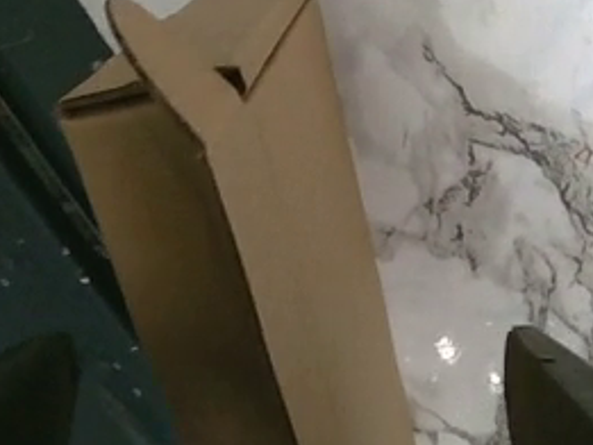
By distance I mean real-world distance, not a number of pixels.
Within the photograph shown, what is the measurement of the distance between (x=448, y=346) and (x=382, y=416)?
1.55 inches

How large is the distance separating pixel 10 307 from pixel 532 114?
0.14 meters

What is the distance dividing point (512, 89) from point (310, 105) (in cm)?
5.6

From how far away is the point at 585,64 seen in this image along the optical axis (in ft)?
0.62

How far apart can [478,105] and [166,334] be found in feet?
0.33

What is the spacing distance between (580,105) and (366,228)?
55 mm

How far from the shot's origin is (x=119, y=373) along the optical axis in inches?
9.27

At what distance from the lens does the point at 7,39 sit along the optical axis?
0.668 feet

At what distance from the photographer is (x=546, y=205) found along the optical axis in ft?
0.67

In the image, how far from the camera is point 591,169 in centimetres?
19.9

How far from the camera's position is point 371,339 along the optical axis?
0.621 ft

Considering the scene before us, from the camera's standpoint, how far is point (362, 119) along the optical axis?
7.86 inches

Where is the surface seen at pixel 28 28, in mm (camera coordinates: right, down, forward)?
(-60, -44, 202)

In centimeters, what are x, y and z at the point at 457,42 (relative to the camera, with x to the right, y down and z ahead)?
(3.5, -3.9, 19.1)

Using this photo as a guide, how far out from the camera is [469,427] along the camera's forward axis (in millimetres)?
229

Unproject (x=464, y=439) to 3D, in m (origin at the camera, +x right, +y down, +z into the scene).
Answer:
(0.044, 0.057, 0.231)

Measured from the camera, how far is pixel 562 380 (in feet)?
0.37

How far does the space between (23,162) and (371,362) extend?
0.10 m
